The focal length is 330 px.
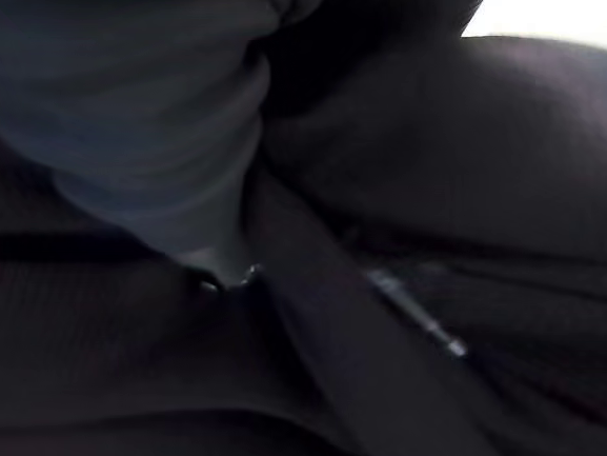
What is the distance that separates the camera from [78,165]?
0.063 meters

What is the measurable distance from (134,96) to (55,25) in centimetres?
1.5

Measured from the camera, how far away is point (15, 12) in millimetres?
49

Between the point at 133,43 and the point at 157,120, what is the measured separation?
1.2cm

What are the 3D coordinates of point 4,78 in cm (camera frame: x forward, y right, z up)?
(5.0, -4.7, 2.3)

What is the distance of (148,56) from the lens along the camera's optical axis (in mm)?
50

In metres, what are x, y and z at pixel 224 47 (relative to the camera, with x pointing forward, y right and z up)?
(0.056, -0.013, 0.030)

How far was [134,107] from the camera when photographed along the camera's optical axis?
0.181 ft

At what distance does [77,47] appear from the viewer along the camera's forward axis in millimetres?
52

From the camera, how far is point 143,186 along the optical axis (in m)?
0.066

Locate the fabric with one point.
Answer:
(437, 236)

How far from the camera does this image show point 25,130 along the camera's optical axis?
5.8 centimetres

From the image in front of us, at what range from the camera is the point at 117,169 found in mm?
63
